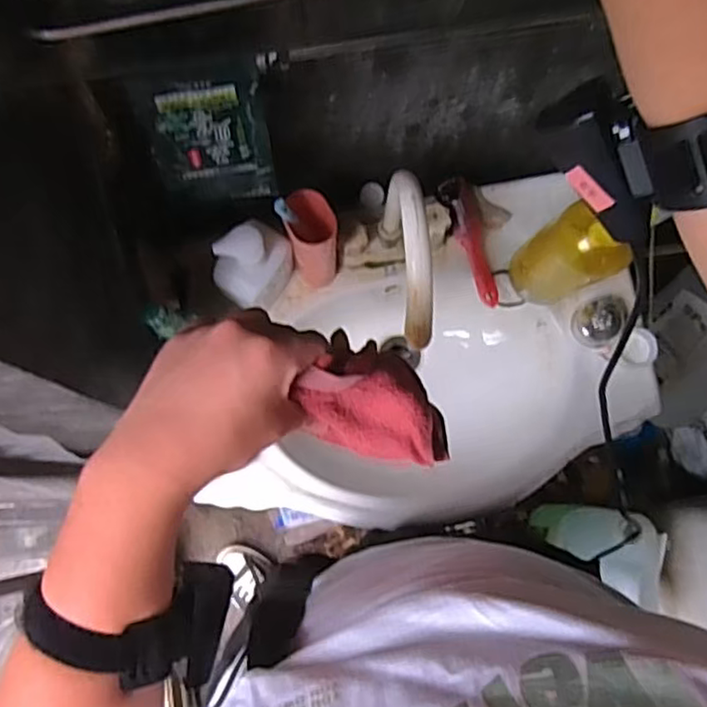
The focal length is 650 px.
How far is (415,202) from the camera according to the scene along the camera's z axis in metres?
0.575

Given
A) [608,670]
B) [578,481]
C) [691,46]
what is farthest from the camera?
[578,481]

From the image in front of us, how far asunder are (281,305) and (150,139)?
353mm

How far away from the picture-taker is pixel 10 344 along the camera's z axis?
431 millimetres

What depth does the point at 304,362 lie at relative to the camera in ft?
1.352

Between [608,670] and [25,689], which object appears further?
[25,689]

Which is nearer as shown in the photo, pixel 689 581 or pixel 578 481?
pixel 689 581

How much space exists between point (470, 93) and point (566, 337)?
0.322 metres

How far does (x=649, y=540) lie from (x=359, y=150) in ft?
2.896

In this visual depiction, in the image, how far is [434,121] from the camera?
710mm

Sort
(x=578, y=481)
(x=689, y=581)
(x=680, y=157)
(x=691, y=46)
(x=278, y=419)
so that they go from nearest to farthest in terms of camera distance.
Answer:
1. (x=691, y=46)
2. (x=680, y=157)
3. (x=278, y=419)
4. (x=689, y=581)
5. (x=578, y=481)

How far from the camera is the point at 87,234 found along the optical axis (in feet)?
1.838

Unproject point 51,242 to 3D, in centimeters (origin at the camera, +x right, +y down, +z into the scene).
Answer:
(-23.4, -8.6, 50.6)

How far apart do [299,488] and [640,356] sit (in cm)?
43.7

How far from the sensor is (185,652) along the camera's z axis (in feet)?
1.275

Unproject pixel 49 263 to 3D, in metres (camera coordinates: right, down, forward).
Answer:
(-0.233, -0.069, 0.501)

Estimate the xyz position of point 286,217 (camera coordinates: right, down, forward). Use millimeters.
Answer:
(-68, -137, 661)

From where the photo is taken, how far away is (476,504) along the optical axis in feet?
2.596

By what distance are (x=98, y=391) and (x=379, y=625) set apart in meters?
0.323

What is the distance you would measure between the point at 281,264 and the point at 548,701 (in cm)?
54.0

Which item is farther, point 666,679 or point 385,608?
point 385,608

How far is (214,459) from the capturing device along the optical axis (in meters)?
0.368

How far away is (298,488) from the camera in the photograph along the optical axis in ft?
2.552
